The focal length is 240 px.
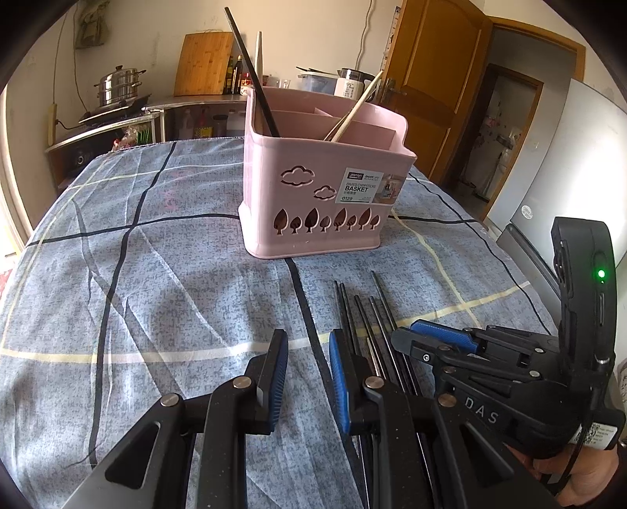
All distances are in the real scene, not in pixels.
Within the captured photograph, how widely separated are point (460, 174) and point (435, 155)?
1751 millimetres

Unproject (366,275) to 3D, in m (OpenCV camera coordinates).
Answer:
(0.052, 0.002, 0.224)

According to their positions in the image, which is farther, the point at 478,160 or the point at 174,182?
the point at 478,160

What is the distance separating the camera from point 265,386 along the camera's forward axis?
7.7cm

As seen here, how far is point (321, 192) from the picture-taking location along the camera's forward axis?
189 mm

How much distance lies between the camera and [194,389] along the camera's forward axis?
0.125 meters

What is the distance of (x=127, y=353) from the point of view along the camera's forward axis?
0.412ft

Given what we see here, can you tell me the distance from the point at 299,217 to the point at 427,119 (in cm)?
162.0

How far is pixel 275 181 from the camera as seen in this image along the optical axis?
0.169 meters

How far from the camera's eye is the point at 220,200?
0.264m

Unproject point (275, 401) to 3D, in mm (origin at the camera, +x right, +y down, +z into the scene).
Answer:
(-13, 45, 77)

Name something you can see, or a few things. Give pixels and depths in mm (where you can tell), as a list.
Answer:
- wooden door [431, 78]
- pink divided chopstick basket [313, 188]: 183 mm
- black chopstick [252, 74]: 133 mm
- cutting board [204, 65]
- steel pot [119, 84]

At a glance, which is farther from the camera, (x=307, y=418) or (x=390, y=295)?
(x=390, y=295)

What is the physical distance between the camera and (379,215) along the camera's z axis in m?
0.233

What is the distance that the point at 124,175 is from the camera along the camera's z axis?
0.283 metres

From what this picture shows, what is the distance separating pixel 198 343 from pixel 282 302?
0.071m

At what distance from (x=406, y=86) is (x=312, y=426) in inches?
63.39
